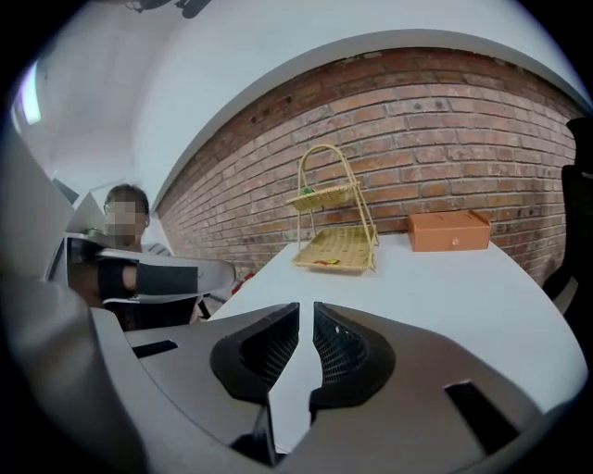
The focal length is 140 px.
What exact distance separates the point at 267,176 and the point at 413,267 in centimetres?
65.6

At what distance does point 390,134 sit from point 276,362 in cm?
60.6

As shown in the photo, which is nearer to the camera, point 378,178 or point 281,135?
point 378,178

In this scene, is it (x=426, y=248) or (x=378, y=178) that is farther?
(x=378, y=178)

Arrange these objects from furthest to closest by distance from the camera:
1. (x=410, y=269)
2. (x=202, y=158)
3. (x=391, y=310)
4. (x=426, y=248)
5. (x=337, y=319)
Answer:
1. (x=202, y=158)
2. (x=426, y=248)
3. (x=410, y=269)
4. (x=391, y=310)
5. (x=337, y=319)

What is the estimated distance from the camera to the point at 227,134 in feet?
1.983

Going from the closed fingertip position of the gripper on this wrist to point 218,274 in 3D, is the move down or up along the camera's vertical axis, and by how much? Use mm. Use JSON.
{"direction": "up", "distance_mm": 24}

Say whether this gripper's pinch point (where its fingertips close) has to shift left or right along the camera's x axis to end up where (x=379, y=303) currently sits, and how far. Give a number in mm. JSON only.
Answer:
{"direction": "right", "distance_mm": 161}

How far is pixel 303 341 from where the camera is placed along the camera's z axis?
0.215m

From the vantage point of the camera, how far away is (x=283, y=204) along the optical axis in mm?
640

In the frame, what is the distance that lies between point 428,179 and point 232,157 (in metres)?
0.892

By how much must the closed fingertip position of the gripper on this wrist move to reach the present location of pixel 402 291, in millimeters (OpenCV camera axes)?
(220, 63, 143)

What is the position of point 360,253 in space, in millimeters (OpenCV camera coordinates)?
(177, 50, 404)

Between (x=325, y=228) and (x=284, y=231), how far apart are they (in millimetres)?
217

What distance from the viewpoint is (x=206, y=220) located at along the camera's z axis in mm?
974

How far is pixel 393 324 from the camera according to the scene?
0.068 meters

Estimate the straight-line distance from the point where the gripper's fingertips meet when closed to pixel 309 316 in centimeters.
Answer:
19.8

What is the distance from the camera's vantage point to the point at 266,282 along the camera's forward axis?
1.402ft

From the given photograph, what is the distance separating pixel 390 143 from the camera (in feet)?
1.242

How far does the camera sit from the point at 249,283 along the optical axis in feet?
1.446

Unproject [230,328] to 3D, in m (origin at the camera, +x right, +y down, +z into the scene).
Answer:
(-0.041, 0.052, 0.066)

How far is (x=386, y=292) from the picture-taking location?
264mm

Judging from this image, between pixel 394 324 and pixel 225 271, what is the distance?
12.5cm

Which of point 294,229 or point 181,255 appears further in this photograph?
point 181,255

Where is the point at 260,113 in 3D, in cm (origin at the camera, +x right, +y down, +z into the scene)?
(-18.7, -55.8, 49.9)

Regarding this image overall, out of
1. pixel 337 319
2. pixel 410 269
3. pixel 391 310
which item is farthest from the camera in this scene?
pixel 410 269

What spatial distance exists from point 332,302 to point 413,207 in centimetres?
44.1
